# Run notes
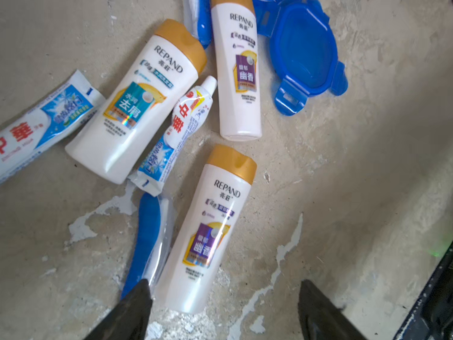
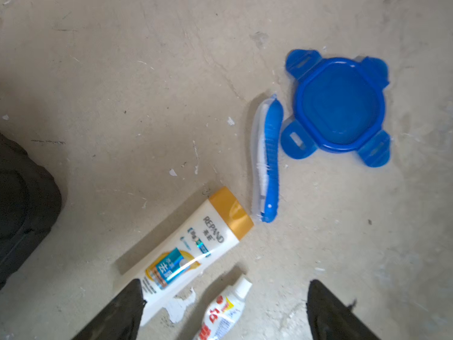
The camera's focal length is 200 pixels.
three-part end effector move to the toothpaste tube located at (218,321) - 0.5 cm left, 8.4 cm down and 3.6 cm forward.
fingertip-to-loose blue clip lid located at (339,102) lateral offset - 11.0 cm right.
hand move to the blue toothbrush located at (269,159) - 3.9 cm right, 2.1 cm up and 10.5 cm forward.
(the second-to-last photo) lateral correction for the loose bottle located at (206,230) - Left.
